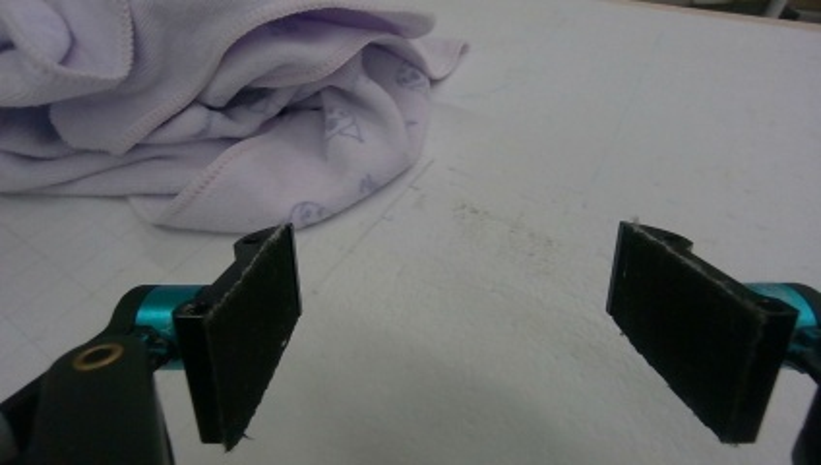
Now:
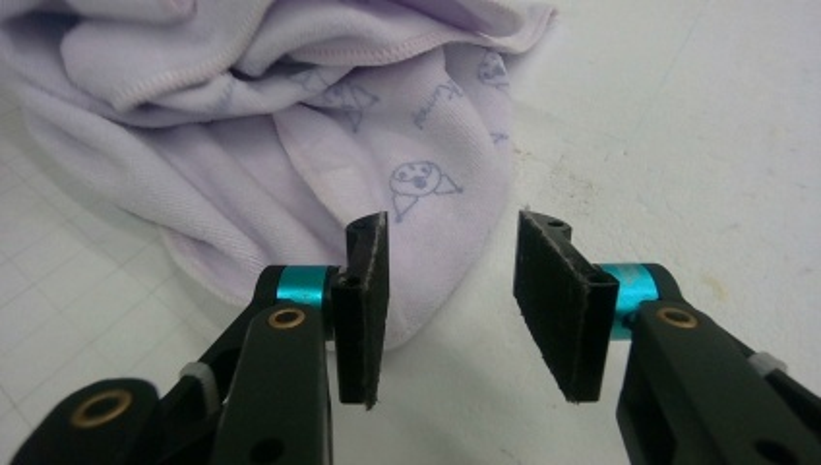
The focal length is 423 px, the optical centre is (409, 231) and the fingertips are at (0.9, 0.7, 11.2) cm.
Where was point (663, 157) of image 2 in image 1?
[621, 207]
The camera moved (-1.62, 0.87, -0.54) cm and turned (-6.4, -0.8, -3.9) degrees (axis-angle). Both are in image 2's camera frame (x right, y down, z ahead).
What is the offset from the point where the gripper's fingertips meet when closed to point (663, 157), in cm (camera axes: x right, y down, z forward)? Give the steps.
In image 1: (621, 207)
Lens distortion: small
With the camera's turn undone = (621, 207) rotated by (6.4, 0.8, 3.9) degrees = (634, 174)
Disparity in x = 634 - 663 = -29 px
Pixels from centre = 634 - 409 = 225 px
Depth = (focal length * move right - pixels from centre * move ahead) / disparity = (423 * (-1.62) - 225 * (-0.54)) / (-29) = (-685.26 - (-121.5)) / (-29) = -563.76 / (-29) = 19.4 cm
Right of the camera = (x - centre x) * depth / focal length = (663 - 409) * 19.4 / 423 = 11.6 cm
Down from the camera = (y - centre y) * depth / focal length = (157 - 231) * 19.4 / 423 = -3.4 cm
From the fingertips = (right, down, depth) - fingertips = (11.6, -3.4, 19.4) - (0.9, 0.7, 11.2) = (10.7, -4.1, 8.2) cm
Between the fingers? no
